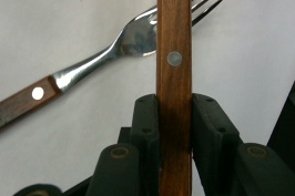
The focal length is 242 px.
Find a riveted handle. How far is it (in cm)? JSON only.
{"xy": [174, 75], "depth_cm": 8.5}
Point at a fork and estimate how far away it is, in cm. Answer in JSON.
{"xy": [85, 69], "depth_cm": 14.3}
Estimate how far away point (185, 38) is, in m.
0.084
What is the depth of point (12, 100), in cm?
13.3
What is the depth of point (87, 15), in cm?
14.4
